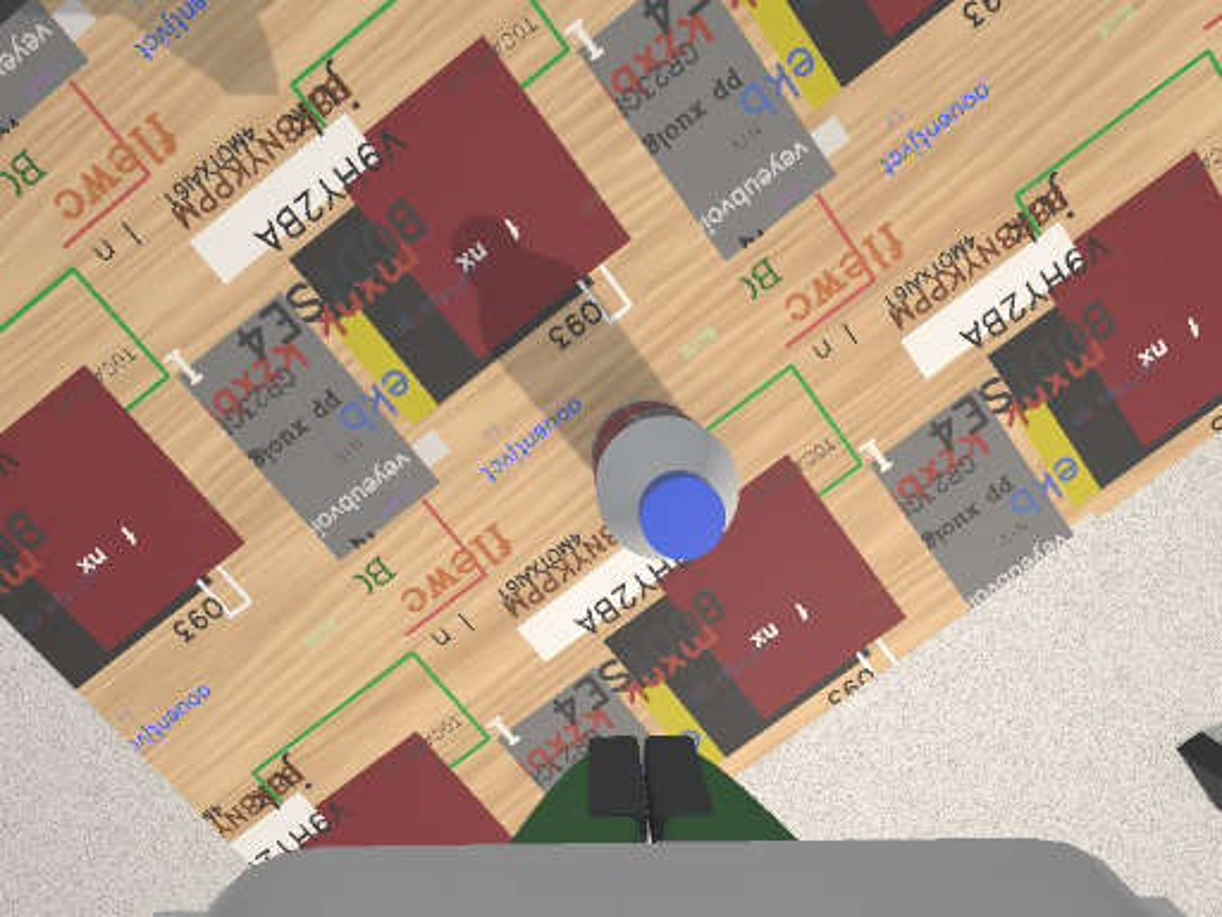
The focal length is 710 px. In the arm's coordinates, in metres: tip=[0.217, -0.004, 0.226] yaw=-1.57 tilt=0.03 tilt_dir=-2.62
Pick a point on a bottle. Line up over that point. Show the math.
Bottle: at (674, 497)
Going straight down, the gripper lands at: (601, 485)
Gap right in the image ≈ 0.021 m
Gap up in the image ≈ 0.027 m
Image right, in the arm's axes = (cos(yaw), sin(yaw)) = (cos(-1.57), sin(-1.57)) = (0.001, -1.000)
Image up, in the arm's axes = (-sin(yaw), cos(yaw)) = (1.000, 0.001)
Move = gap right × image right + gap up × image up = 0.021 × (0.001, -1.000) + 0.027 × (1.000, 0.001) = (0.027, -0.021) m
Goal = tip + move = (0.217, -0.004) + (0.027, -0.021) = (0.244, -0.025) m
Distance to move = √(0.027² + (-0.021)²) = 0.034 m
Already lined up (within 0.02 m)? 0.034 ≥ 0.02, so no
